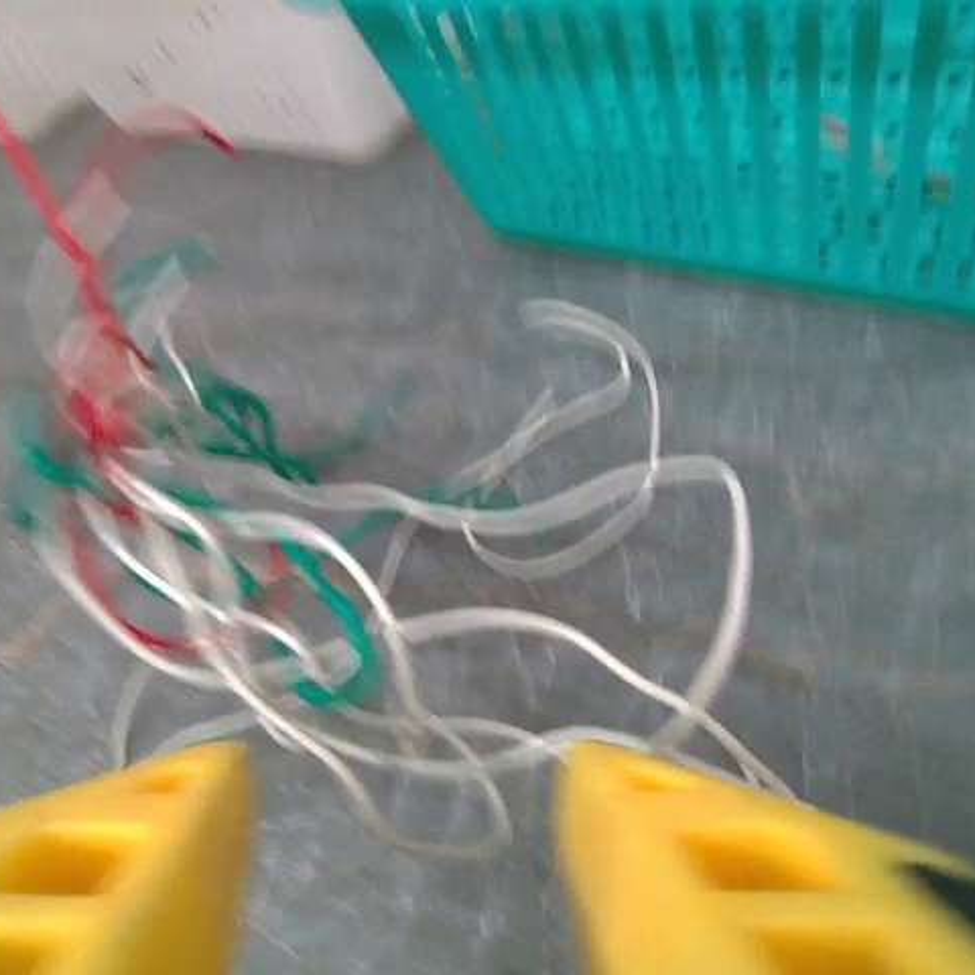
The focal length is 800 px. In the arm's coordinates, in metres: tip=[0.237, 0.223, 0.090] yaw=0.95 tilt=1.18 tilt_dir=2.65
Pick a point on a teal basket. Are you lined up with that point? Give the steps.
Teal basket: pixel (846, 147)
Going straight down, the gripper lands at: (530, 922)
Error right in the image ≈ 0.094 m
Error up in the image ≈ 0.131 m
Image right, in the arm's axes = (cos(yaw), sin(yaw)) = (cos(0.95), sin(0.95)) = (0.582, 0.813)
Image up, in the arm's axes = (-sin(yaw), cos(yaw)) = (-0.813, 0.582)
Move = error right × image right + error up × image up = 0.094 × (0.582, 0.813) + 0.131 × (-0.813, 0.582) = (-0.052, 0.153) m
New position = tip + move = (0.237, 0.223) + (-0.052, 0.153) = (0.185, 0.376) m
Length of the move = √((-0.052)² + 0.153²) = 0.162 m
Lined up (within 0.02 m)? 0.162 ≥ 0.02, so no
